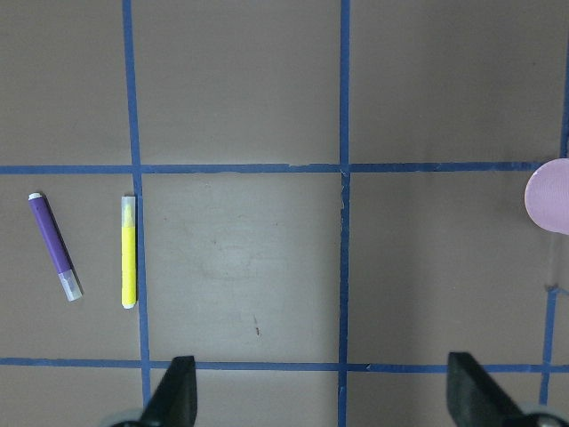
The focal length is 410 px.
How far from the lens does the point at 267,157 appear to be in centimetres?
46.9

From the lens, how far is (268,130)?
1.525 feet

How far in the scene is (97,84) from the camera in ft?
1.527

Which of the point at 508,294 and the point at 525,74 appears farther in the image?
the point at 508,294

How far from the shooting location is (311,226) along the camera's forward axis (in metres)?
0.478

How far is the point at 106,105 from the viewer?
1.536ft

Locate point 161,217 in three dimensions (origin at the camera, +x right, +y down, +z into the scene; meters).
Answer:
(-0.149, 0.006, 0.484)

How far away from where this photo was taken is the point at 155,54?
0.458 meters

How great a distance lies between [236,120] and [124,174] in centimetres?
14.6

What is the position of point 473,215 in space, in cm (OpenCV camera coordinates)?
(21.1, 0.3, 46.8)

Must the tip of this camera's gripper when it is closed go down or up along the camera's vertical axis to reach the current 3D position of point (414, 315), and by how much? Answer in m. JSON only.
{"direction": "down", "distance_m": 0.063}

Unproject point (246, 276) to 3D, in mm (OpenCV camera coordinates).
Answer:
(-50, 75, 489)

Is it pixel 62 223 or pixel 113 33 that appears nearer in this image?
pixel 113 33

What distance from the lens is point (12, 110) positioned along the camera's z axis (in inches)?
18.65

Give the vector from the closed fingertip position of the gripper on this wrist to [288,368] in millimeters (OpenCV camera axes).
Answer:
(-12, 132, 342)

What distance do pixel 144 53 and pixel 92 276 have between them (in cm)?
26.8

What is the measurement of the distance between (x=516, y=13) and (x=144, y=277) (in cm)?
51.1

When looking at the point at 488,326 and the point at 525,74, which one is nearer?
the point at 525,74

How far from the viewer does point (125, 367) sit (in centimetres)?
51.2

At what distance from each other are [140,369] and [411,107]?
1.479ft

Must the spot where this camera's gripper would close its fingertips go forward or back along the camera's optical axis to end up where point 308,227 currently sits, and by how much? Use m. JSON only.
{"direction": "forward", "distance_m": 0.318}

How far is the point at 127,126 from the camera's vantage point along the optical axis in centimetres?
47.1

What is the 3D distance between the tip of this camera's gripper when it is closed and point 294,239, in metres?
0.321

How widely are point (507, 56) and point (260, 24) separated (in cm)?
26.9

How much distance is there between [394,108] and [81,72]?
1.162 ft
